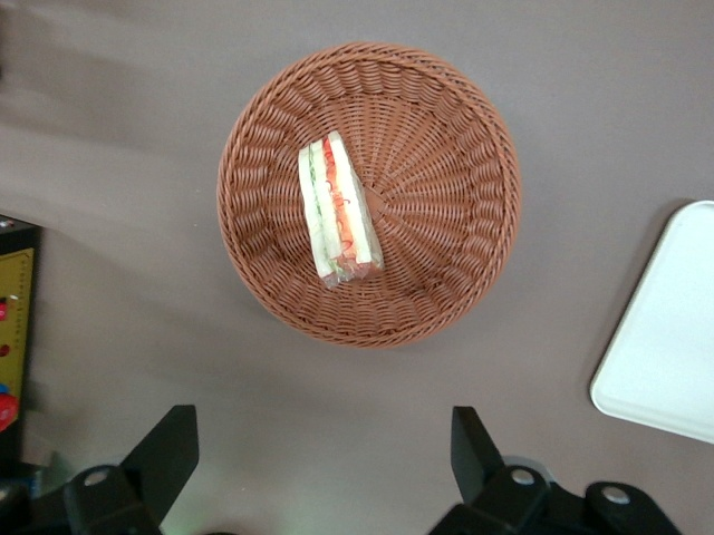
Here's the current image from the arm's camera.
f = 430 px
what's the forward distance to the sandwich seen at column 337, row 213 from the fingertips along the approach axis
Roughly 228 millimetres.
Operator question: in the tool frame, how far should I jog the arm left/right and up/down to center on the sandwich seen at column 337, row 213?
You'd move 6 millimetres to the left and 68 millimetres up.
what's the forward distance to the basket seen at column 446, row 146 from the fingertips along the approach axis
Roughly 301 millimetres.
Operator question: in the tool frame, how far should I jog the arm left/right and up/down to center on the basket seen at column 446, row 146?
To center the basket seen at column 446, row 146 on the tool axis, the gripper moves 102 millimetres to the right and 133 millimetres up.
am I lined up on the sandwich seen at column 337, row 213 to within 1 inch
No
